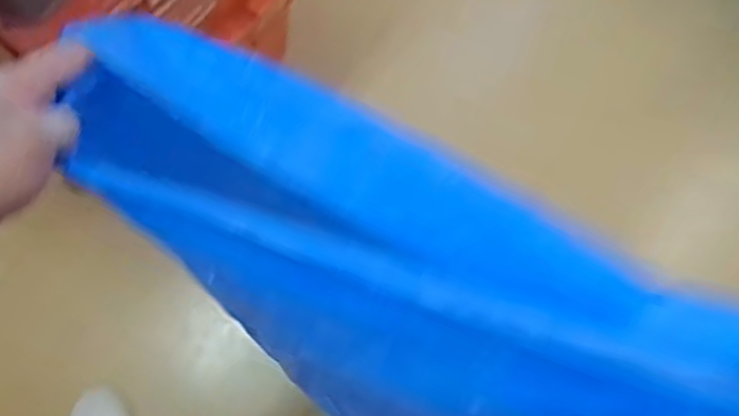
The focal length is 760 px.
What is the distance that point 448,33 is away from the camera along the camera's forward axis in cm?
191.5

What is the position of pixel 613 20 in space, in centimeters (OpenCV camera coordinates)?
(57.2, -43.8, 188.1)

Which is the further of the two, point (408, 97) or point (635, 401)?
point (408, 97)

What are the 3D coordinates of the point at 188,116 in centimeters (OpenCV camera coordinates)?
(-10.0, -5.0, 42.1)

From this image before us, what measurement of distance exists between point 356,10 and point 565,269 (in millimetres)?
1635

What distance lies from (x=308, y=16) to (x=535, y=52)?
1.872 feet

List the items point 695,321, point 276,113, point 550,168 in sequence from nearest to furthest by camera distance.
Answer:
point 695,321, point 276,113, point 550,168

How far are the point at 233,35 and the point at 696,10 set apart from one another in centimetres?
117.3

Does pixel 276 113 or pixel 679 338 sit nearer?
pixel 679 338

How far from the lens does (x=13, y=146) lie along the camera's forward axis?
365mm

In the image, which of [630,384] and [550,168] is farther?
[550,168]

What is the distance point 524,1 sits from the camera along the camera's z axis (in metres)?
1.88

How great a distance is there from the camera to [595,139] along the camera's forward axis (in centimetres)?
202.8

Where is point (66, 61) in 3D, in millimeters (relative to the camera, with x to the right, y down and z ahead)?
(-162, -78, 405)

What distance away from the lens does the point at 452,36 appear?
191.5 cm

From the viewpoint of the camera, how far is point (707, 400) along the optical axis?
0.37m

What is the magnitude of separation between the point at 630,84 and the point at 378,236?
66.71 inches

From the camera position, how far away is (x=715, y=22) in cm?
184.3

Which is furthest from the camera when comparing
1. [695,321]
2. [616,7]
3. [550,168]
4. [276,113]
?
[550,168]

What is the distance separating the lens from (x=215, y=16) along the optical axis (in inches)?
45.13

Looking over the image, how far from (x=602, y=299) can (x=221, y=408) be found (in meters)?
1.08

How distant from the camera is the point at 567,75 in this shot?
6.433ft

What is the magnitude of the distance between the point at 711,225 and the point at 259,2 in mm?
1473
